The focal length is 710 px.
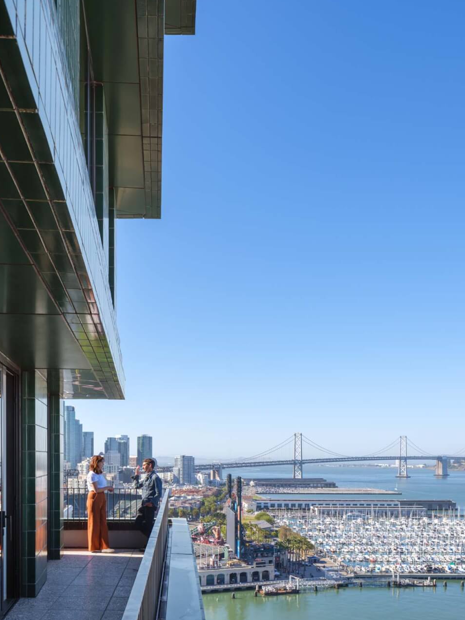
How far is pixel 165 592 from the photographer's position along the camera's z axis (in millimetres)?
5974

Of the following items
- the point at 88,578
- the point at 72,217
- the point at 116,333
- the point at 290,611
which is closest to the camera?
the point at 72,217

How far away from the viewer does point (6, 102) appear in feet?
6.62

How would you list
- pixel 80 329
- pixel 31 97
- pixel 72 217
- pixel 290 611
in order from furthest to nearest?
1. pixel 290 611
2. pixel 80 329
3. pixel 72 217
4. pixel 31 97

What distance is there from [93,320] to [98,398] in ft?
23.8

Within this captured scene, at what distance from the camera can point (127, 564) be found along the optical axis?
10066 millimetres

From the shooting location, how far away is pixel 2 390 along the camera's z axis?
751 cm

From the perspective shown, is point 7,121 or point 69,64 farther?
point 69,64

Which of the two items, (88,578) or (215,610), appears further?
(215,610)

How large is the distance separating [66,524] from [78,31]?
370 inches

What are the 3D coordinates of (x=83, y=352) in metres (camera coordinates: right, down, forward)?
(-1.45, 0.41, 6.92)

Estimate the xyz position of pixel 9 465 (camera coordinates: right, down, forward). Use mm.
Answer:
(-2479, 1726, 7894)

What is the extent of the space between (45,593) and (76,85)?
6.35 meters

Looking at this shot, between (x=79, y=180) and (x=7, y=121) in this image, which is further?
(x=79, y=180)

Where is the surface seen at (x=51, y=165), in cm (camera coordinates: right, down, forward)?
(-65, -51, 253)

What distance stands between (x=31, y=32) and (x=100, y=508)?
9597mm

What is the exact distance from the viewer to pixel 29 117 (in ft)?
6.99

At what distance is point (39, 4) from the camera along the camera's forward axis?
83.3 inches

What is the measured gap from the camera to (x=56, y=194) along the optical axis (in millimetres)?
2806

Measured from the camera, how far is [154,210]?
37.8 feet

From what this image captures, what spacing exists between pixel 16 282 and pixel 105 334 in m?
1.75

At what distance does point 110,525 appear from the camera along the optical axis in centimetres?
1170

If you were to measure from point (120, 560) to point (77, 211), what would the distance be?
8.27 metres
